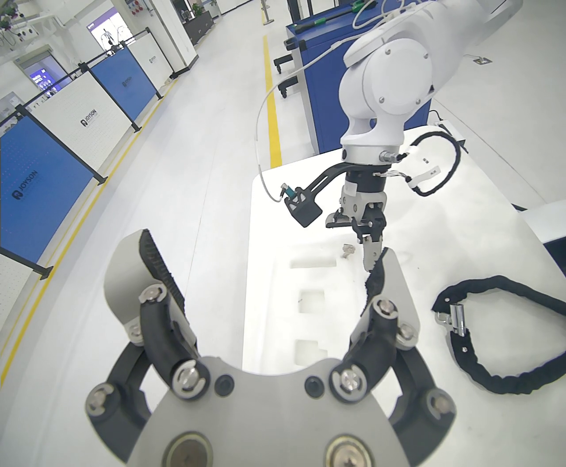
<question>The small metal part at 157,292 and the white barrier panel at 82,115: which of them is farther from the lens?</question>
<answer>Comparing the white barrier panel at 82,115 and the small metal part at 157,292, the more distant object is the white barrier panel.</answer>
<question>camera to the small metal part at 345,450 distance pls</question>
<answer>The small metal part at 345,450 sits 4.4 cm from the camera.</answer>
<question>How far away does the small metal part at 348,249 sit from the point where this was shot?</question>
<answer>Along the camera's viewing axis, the small metal part at 348,249 is 42.8 cm out.</answer>
